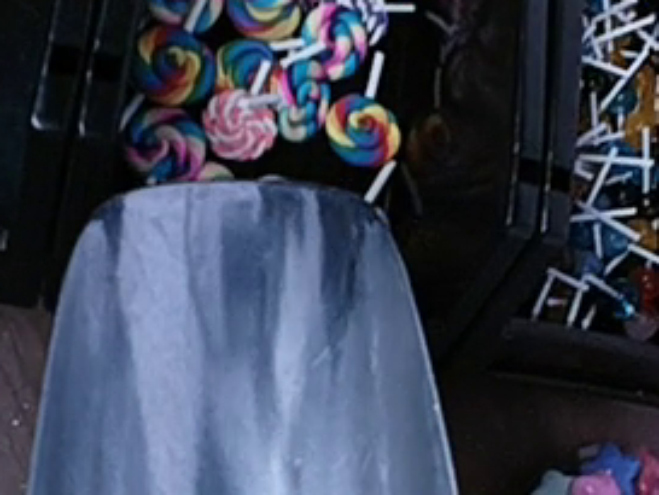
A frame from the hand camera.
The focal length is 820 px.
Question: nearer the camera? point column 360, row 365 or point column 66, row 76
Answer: Point column 360, row 365

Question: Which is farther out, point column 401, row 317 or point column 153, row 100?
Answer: Point column 153, row 100

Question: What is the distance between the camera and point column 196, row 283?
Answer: Approx. 13 centimeters

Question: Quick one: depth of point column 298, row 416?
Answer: Approx. 12 centimeters

